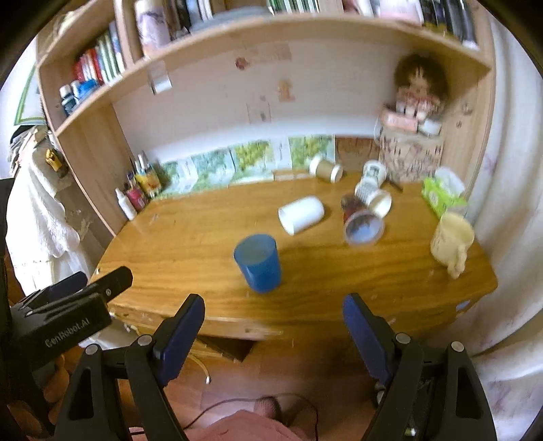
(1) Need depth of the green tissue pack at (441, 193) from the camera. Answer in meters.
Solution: 0.410 m.
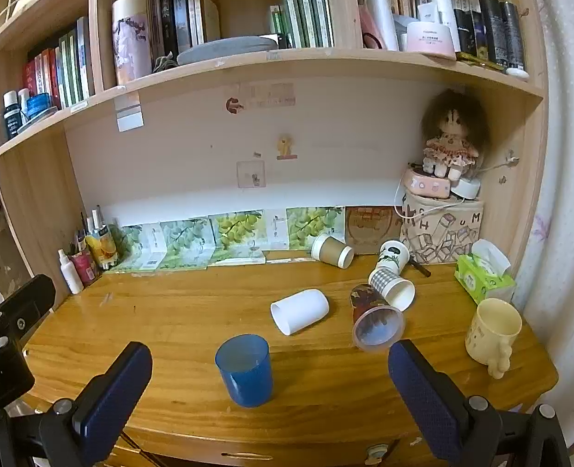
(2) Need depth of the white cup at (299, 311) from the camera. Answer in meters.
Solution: 0.477 m.
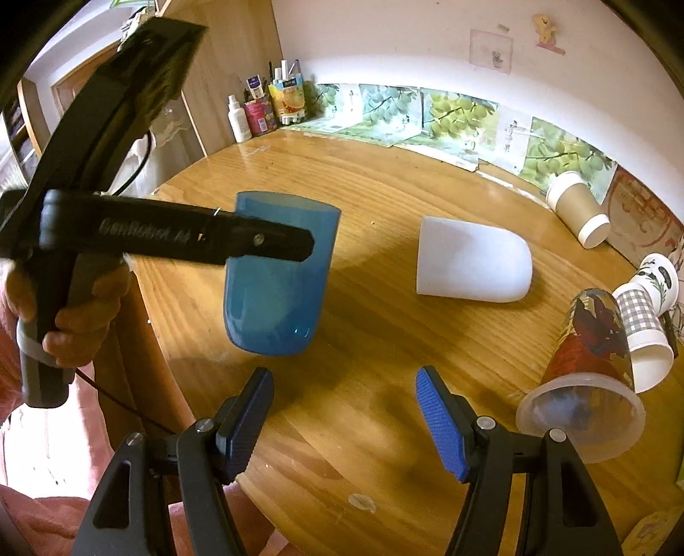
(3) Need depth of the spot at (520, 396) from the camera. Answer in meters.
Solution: 0.155 m.
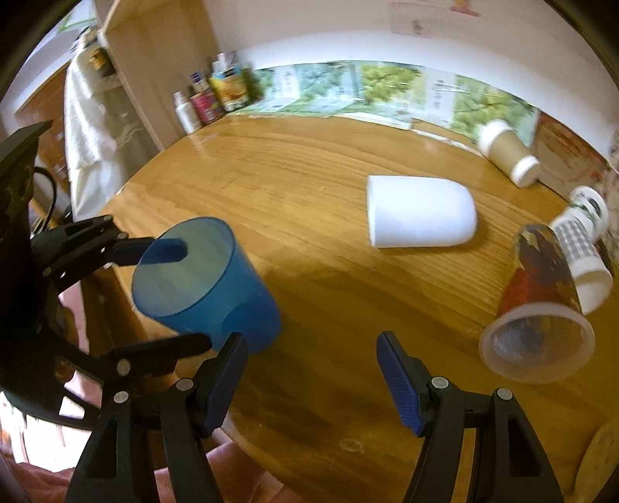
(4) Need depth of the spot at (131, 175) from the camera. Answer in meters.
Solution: 0.527 m.
